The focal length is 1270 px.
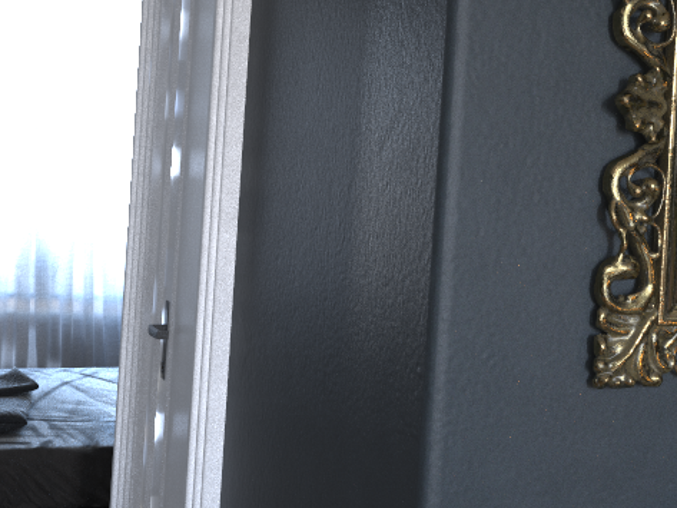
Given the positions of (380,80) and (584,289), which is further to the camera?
(380,80)

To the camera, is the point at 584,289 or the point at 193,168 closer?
the point at 584,289

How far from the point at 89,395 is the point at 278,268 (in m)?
2.96

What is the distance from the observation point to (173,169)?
3.48 meters

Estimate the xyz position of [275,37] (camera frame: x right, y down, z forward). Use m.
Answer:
(-0.12, -0.42, 2.45)

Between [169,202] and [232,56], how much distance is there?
0.94 meters

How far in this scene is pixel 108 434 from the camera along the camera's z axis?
15.3ft

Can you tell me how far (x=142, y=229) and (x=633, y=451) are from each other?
2088mm

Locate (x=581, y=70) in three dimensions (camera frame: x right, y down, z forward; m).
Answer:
(0.33, -0.25, 1.68)

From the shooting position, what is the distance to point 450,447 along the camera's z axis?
1654mm

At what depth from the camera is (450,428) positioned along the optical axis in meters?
1.65

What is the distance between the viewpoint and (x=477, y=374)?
5.44 feet

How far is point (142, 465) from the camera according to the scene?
3604 millimetres

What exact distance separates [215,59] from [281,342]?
2.24 feet

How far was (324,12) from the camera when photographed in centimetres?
216

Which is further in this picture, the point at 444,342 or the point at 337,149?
the point at 337,149

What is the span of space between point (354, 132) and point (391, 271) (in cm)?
29

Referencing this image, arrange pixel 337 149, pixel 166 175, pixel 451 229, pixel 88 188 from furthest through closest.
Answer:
1. pixel 88 188
2. pixel 166 175
3. pixel 337 149
4. pixel 451 229

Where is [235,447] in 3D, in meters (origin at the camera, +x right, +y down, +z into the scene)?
(-0.20, 0.39, 2.60)

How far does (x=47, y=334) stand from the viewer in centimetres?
707

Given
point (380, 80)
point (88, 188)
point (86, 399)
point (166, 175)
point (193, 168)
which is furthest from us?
point (88, 188)

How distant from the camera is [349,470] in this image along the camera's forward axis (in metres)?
1.93

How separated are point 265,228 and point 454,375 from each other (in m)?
0.88
